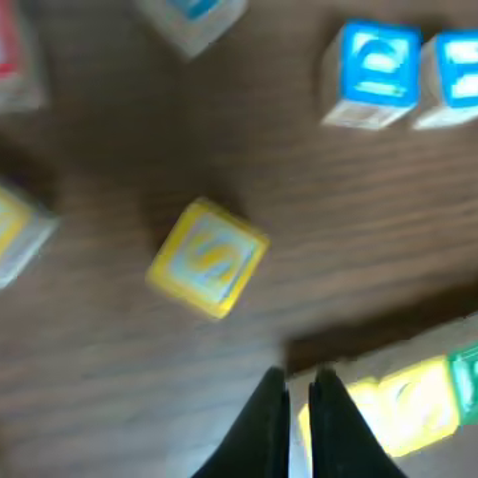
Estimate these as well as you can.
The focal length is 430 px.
To grasp the yellow cube at (211, 251), what opening width is needed? A rough figure will do.
Answer: About 3 cm
From the camera, how far is the blue-edged cube at (371, 81)? A rough figure will do.
Answer: About 16 cm
Depth reading at the yellow cube at (211, 251)? A rough figure will do.
Answer: About 15 cm
